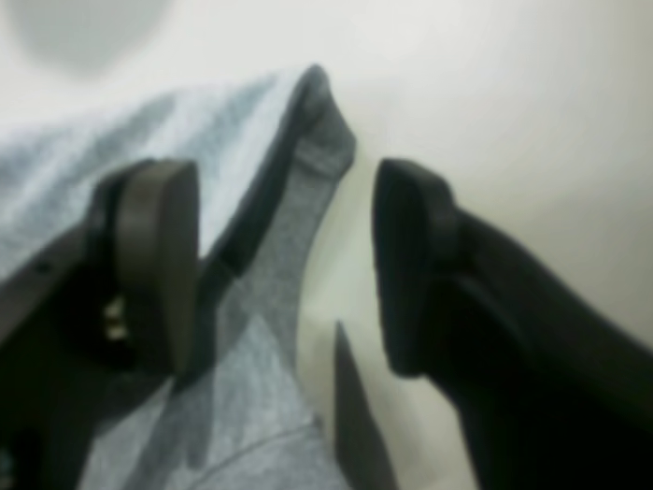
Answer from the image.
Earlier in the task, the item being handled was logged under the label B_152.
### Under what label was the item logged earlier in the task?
B_152

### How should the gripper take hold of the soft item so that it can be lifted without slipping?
Pinch a raised fold firmly but gently

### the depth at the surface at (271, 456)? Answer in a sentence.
The surface at (271, 456) has a depth from the camera of 15.2 centimetres.

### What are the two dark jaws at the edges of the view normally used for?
Gripping and picking up objects

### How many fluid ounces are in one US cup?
8 fluid ounces

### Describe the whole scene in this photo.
A piece of grey-blue fabric lies folded and bunched on a pale, smooth surface. Two dark gripper fingers reach in from the lower left and lower right, on either side of a raised fold. The picture is somewhat blurry, and a soft shadow shows at the upper left.

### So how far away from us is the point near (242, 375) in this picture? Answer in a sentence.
The distance from the camera to the point near (242, 375) comes out to 15.8 centimetres.

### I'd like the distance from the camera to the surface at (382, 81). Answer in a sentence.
The camera depth at the surface at (382, 81) is 17.6 centimetres.

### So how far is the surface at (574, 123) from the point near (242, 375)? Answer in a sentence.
The direct distance between the surface at (574, 123) and the point near (242, 375) works out to 13.4 centimetres.

